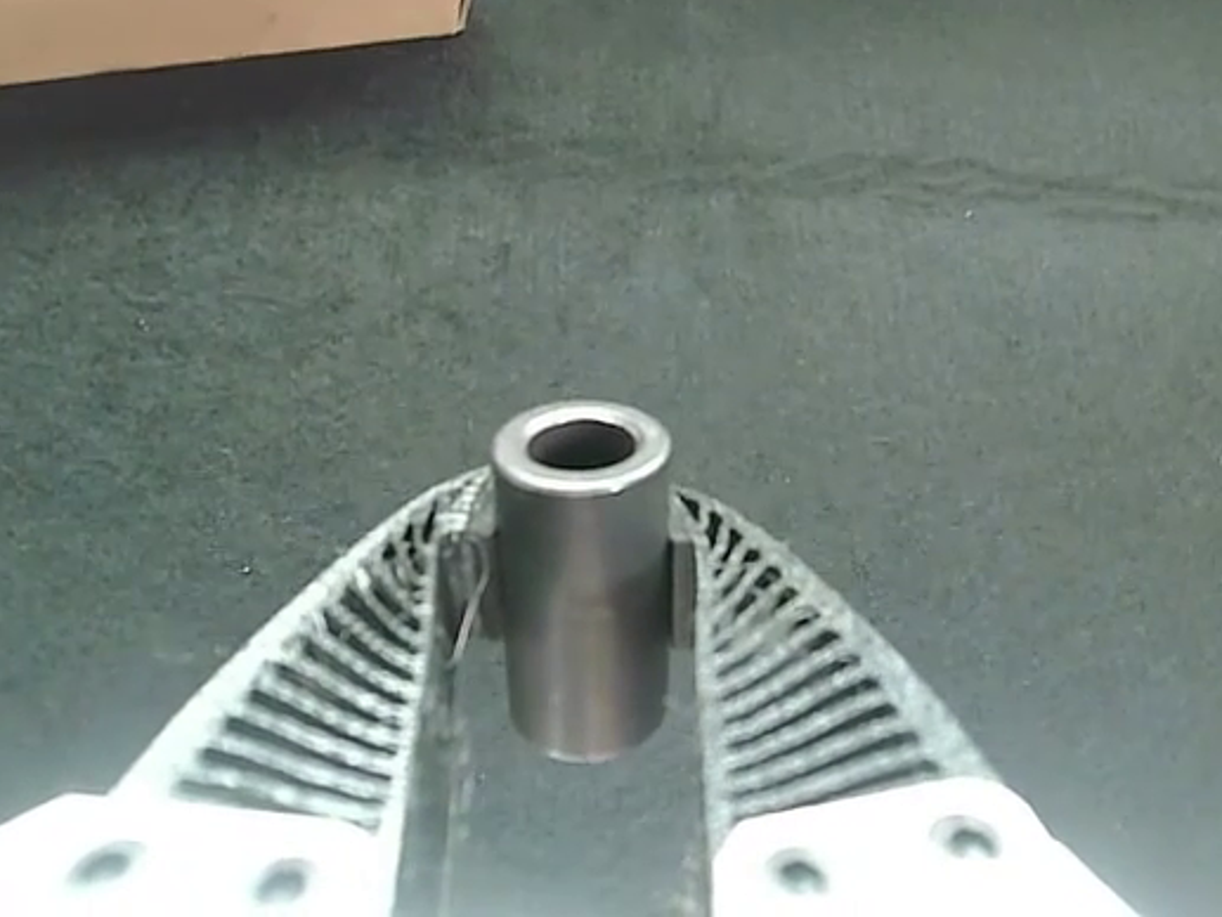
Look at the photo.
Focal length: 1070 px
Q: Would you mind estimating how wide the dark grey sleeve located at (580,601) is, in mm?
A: About 21 millimeters, judging by the image.
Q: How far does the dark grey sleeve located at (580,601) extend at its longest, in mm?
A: I'd guess 42 millimeters.
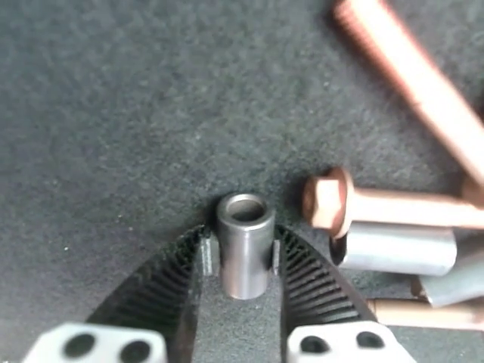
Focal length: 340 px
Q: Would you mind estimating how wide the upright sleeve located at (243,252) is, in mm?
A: About 21 millimeters, judging by the image.
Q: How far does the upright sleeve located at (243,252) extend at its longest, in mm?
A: I'd guess 39 millimeters.
